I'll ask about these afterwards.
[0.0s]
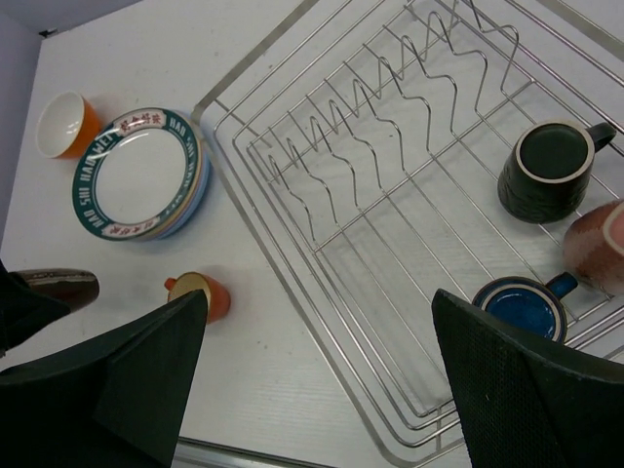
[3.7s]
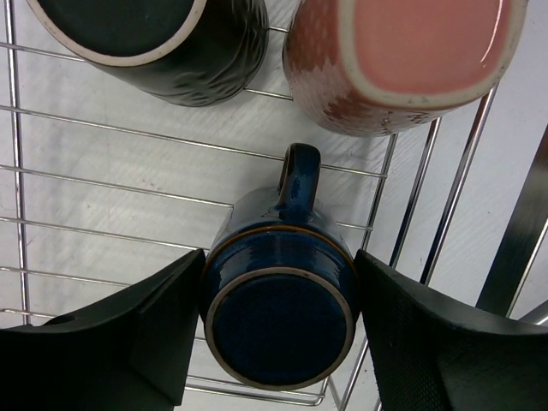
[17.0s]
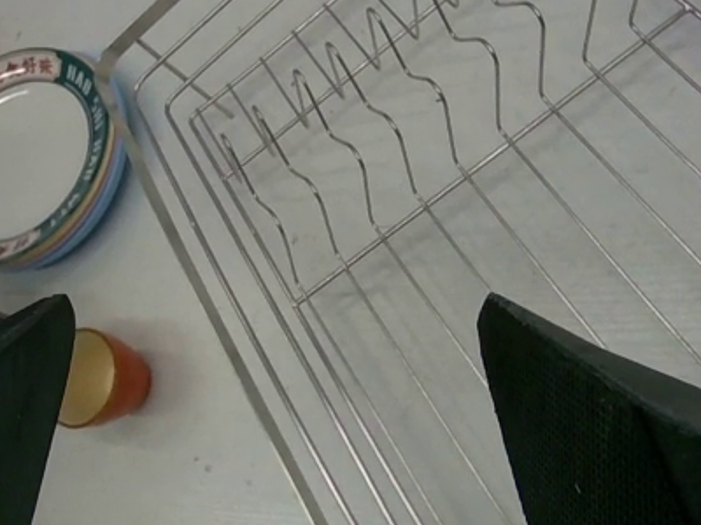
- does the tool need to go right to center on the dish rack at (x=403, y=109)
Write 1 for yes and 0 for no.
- 1
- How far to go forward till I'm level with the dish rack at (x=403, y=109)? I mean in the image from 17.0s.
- Estimated 0.255 meters.
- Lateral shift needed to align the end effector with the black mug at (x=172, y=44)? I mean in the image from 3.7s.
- 0.026 meters to the left, roughly.
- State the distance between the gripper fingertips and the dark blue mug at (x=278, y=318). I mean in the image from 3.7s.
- The gap is 0.047 meters.
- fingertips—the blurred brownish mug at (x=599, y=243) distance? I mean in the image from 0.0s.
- roughly 0.209 meters
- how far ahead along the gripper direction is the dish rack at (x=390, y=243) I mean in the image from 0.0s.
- Something like 0.178 meters.
